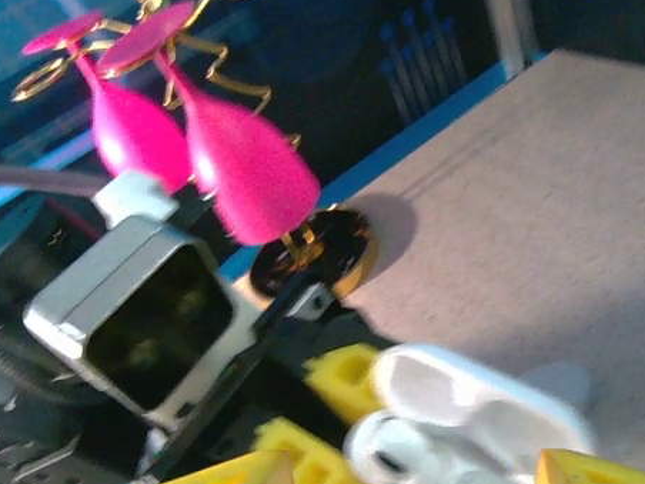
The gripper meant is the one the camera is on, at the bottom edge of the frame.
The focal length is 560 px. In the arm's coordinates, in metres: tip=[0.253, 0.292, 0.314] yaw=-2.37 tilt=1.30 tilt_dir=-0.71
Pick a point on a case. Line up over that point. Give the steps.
Case: at (483, 459)
Spot straight below the gripper: below the image
Gap right in the image ≈ 0.003 m
Gap up in the image ≈ 0.026 m
Image right, in the arm's axes = (cos(yaw), sin(yaw)) = (cos(-2.37), sin(-2.37)) = (-0.717, -0.697)
Image up, in the arm's axes = (-sin(yaw), cos(yaw)) = (0.697, -0.717)
Move = gap right × image right + gap up × image up = 0.003 × (-0.717, -0.697) + 0.026 × (0.697, -0.717) = (0.016, -0.021) m
Target = tip + move = (0.253, 0.292) + (0.016, -0.021) = (0.269, 0.271) m
Length of the move = √(0.016² + (-0.021)²) = 0.026 m
Lined up before the move (within 0.02 m)? 0.026 ≥ 0.02, so no
